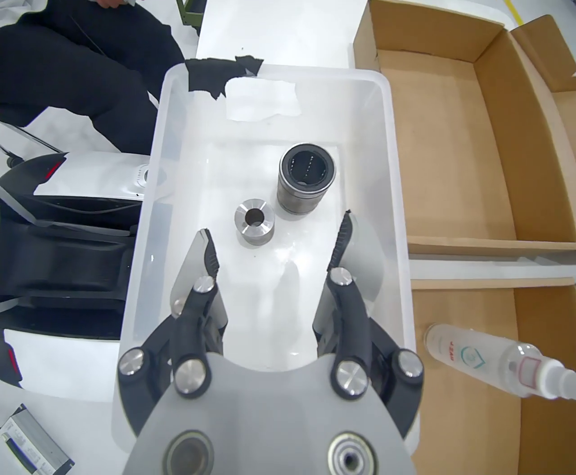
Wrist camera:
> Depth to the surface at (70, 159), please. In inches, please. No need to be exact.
21 inches
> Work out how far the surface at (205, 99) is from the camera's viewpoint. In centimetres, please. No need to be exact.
21 centimetres
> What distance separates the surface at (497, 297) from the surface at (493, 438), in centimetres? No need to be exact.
16 centimetres
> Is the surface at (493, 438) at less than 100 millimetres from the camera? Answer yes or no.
no
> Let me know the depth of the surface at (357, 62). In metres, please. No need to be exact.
0.29 metres
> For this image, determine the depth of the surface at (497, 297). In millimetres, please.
236 millimetres
